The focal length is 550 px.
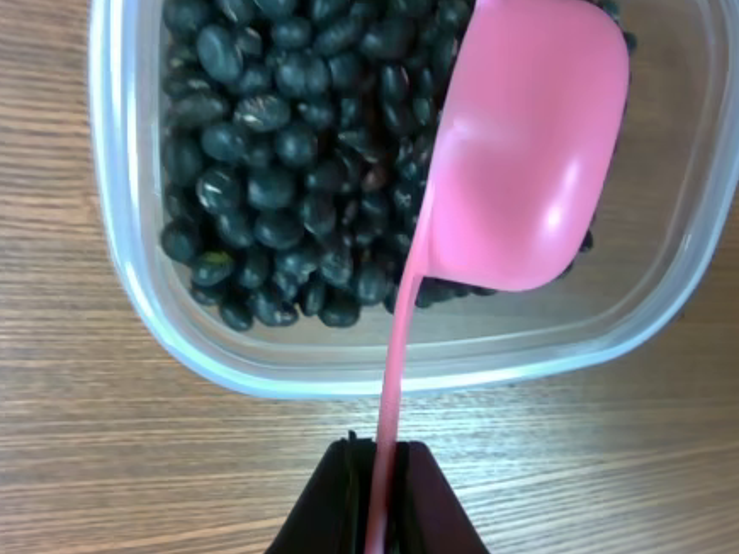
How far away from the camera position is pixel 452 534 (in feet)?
0.21

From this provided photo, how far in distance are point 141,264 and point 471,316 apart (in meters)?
0.15

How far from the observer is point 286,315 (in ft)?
0.44

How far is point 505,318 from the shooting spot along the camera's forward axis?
23.6 centimetres

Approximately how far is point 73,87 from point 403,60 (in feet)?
0.31

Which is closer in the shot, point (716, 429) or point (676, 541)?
point (716, 429)

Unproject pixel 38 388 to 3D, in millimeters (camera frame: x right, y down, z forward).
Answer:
(-107, 36, 180)

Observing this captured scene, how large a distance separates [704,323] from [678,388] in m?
0.04

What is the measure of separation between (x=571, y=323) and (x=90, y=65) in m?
0.22

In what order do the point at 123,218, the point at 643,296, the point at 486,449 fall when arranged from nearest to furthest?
1. the point at 123,218
2. the point at 643,296
3. the point at 486,449

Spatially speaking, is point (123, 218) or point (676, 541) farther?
point (676, 541)

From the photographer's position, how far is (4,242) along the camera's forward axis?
0.16 m

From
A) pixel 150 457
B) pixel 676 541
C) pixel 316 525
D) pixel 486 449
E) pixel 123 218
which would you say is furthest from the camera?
pixel 676 541

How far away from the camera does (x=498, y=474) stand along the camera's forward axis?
270 mm

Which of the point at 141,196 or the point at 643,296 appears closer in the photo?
the point at 141,196

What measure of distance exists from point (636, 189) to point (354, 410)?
154mm

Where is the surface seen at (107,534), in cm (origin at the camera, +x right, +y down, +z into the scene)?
(-9.7, 9.6, 20.7)

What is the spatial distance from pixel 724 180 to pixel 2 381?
8.84 inches

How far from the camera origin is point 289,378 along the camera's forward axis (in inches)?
5.02

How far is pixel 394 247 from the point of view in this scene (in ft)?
0.47

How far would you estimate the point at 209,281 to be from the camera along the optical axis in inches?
4.57

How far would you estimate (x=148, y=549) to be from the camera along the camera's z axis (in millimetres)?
215

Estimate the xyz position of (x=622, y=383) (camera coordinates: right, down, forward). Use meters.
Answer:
(0.129, 0.054, 0.277)
